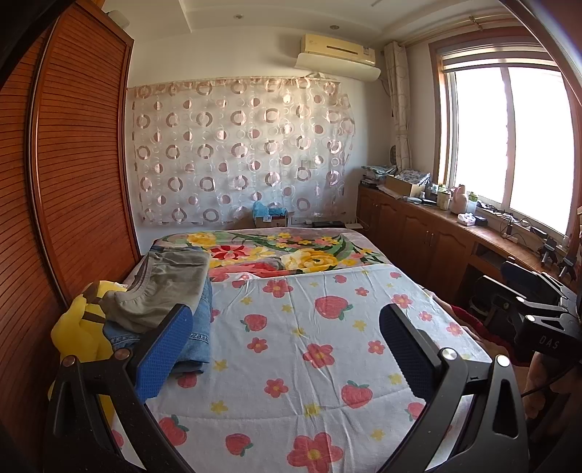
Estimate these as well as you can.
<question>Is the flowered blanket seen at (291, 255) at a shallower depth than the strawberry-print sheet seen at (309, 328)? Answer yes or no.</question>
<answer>no</answer>
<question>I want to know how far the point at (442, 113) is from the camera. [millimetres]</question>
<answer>1343 millimetres</answer>
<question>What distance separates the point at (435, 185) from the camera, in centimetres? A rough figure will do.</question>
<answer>159 centimetres</answer>
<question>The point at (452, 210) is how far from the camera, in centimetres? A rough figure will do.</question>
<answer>136 centimetres</answer>
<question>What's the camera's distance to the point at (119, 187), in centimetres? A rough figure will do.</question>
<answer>93 centimetres</answer>
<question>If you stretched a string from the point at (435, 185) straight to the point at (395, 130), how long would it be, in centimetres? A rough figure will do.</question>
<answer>70 centimetres</answer>
